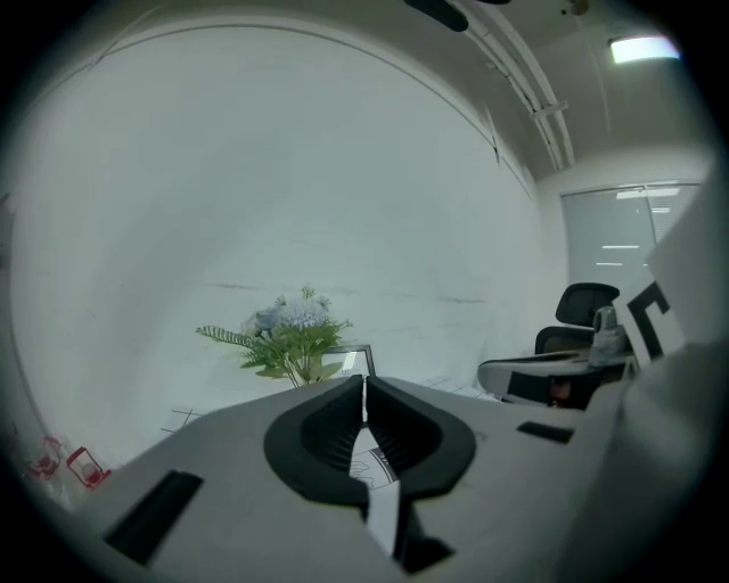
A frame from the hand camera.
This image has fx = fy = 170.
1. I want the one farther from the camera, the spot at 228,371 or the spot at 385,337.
The spot at 385,337.
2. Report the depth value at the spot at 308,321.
25.5cm.
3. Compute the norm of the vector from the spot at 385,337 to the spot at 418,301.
16.6cm.
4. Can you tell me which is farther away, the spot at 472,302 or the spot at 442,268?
The spot at 472,302.
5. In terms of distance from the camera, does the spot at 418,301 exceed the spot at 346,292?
Yes.
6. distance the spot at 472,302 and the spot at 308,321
72.5cm.
